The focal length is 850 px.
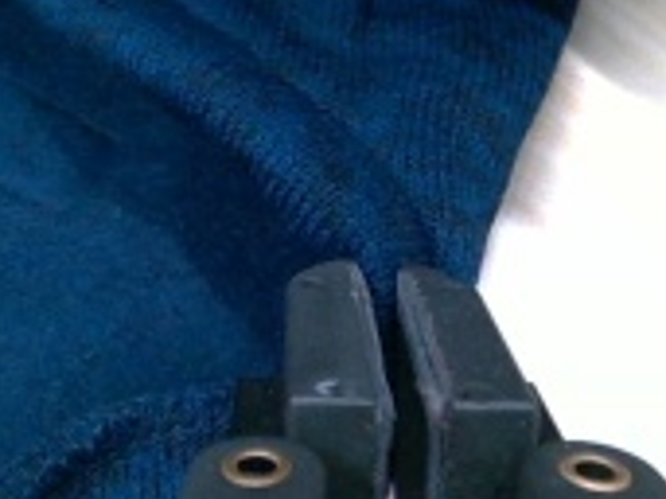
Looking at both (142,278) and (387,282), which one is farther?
(142,278)

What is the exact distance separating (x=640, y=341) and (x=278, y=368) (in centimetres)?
6.2

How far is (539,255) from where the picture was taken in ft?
0.47

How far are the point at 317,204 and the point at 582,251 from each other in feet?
0.20

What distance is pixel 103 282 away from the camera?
119 mm

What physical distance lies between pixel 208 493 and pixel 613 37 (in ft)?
0.42

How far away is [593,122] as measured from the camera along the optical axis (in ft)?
0.50

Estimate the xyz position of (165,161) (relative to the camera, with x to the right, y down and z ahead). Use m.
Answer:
(-0.026, -0.014, 0.132)

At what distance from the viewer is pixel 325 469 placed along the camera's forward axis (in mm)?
72

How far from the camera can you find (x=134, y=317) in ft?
0.37

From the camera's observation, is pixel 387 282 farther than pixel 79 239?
No

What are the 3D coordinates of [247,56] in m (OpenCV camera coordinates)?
(-0.013, -0.028, 0.125)

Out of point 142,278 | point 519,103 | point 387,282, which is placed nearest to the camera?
point 387,282

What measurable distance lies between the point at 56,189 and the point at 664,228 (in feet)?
0.33

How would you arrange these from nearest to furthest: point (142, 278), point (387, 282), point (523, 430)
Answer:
point (523, 430), point (387, 282), point (142, 278)

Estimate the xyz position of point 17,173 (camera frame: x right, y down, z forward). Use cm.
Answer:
(-5.1, -1.2, 13.6)

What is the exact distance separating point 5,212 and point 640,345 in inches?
4.00

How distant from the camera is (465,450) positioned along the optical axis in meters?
0.07

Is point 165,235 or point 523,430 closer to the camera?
point 523,430

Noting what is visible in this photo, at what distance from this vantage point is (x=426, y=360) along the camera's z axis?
3.18 inches

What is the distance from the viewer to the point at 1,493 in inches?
3.62

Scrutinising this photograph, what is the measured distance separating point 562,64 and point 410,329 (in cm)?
8.9

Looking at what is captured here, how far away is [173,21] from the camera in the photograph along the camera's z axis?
12.3 centimetres
